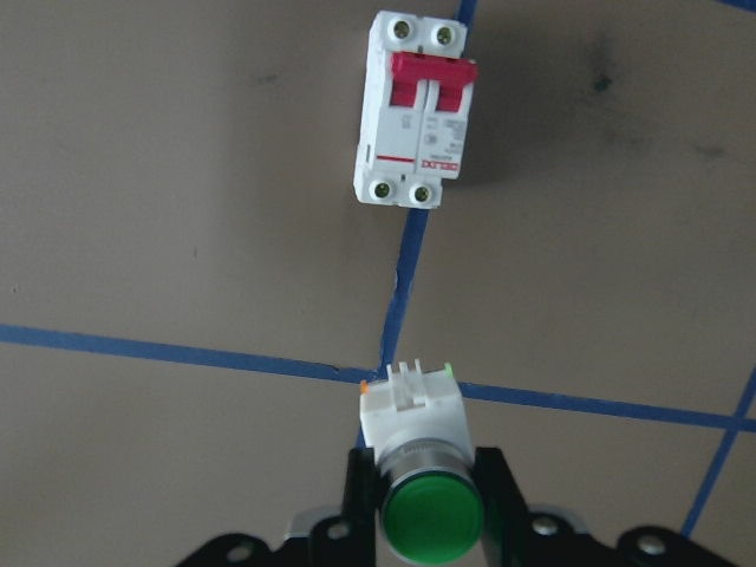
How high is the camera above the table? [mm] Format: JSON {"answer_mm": 280}
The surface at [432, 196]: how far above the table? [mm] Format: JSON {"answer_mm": 43}
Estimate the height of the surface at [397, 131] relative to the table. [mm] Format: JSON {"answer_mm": 66}
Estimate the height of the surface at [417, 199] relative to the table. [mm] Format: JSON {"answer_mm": 42}
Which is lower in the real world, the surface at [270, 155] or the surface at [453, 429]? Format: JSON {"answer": "surface at [270, 155]"}
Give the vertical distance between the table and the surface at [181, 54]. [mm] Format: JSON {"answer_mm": 0}
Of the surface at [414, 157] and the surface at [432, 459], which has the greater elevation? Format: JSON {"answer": "surface at [432, 459]"}
